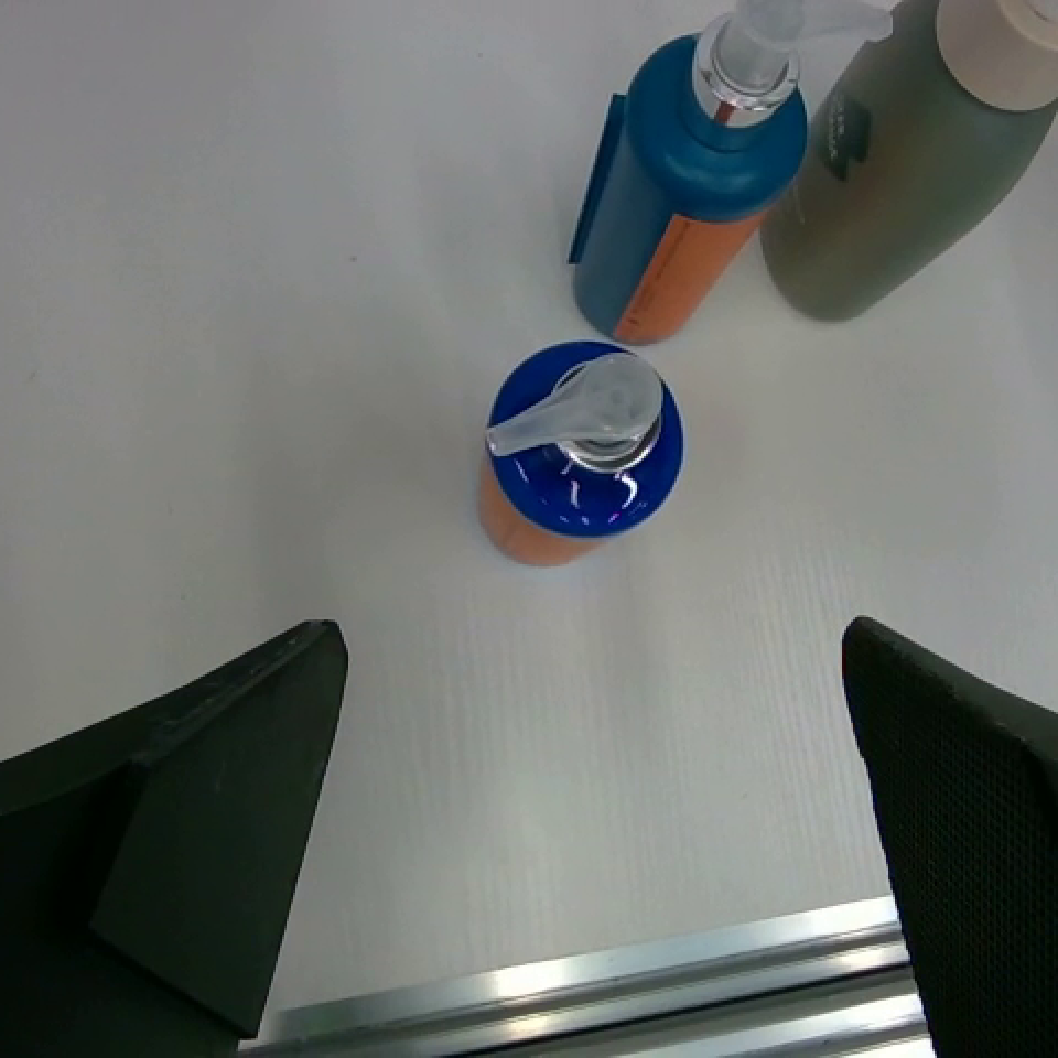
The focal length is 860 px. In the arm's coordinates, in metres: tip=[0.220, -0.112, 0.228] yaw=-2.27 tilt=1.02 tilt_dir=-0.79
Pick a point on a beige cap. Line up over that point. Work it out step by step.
Beige cap: at (1017, 54)
Spot straight below the gripper: (514, 651)
Gap right in the picture ≈ 0.131 m
Gap up in the picture ≈ 0.165 m
Picture right, in the arm's axes = (cos(yaw), sin(yaw)) = (cos(-2.27), sin(-2.27)) = (-0.644, -0.765)
Picture up, in the arm's axes = (-sin(yaw), cos(yaw)) = (0.765, -0.644)
Move = gap right · picture right + gap up · picture up = 0.131 · (-0.644, -0.765) + 0.165 · (0.765, -0.644) = (0.042, -0.206) m
Target = tip + move = (0.220, -0.112) + (0.042, -0.206) = (0.262, -0.318) m
Distance to move = √(0.042² + (-0.206)²) = 0.210 m
Lined up already (within 0.02 m)? 0.210 ≥ 0.02, so no
